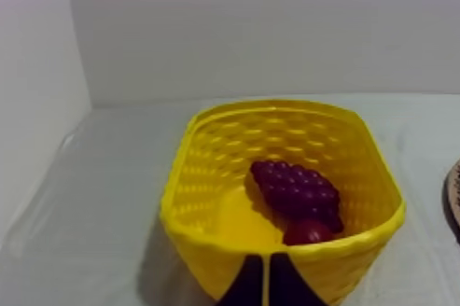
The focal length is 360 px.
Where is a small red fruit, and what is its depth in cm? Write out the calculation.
Position in the image: (306, 233)
Edges: (285, 233), (328, 229)
Size in pixels = √((328 - 285)² + (233 - 229)²) = 43 px
Real size ≈ 4.1 cm
Depth = focal length · real size / size in pixels = 360 · 4.1 / 43 = 34.3 cm
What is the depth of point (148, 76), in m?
0.668
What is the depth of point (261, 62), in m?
0.650
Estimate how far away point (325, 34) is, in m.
0.613
